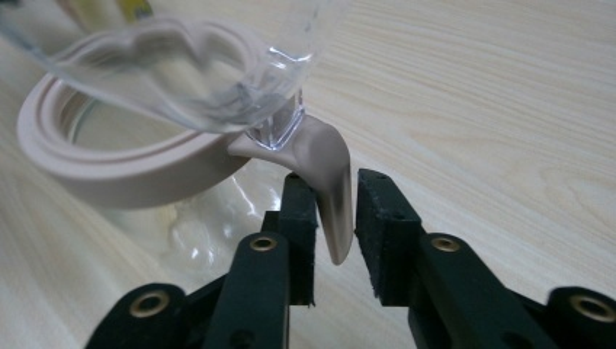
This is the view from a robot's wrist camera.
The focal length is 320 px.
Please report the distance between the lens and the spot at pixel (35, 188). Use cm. 20.0
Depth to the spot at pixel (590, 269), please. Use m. 0.148
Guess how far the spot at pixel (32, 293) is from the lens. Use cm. 16.0
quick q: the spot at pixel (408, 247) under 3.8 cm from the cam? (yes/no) No.
